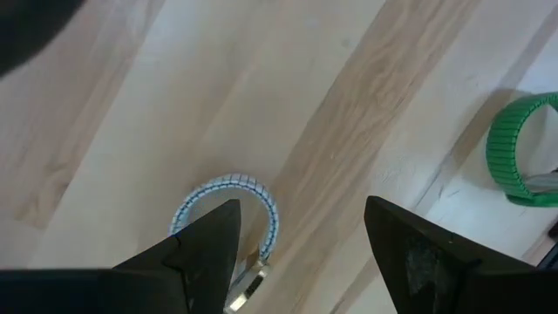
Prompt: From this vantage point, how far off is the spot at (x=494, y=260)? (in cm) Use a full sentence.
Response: The camera sees the spot at (x=494, y=260) at a depth of 6.0 centimeters.

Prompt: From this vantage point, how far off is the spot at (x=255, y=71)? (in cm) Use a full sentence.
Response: The camera sees the spot at (x=255, y=71) at a depth of 14.1 centimeters.

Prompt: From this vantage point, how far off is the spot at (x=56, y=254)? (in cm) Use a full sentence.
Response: The camera sees the spot at (x=56, y=254) at a depth of 14.8 centimeters.

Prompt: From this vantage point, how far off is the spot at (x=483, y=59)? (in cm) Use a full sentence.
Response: The camera sees the spot at (x=483, y=59) at a depth of 16.4 centimeters.

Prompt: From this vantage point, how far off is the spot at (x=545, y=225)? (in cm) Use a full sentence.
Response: The camera sees the spot at (x=545, y=225) at a depth of 21.5 centimeters.

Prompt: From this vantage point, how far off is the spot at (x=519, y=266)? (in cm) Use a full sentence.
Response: The camera sees the spot at (x=519, y=266) at a depth of 5.9 centimeters.

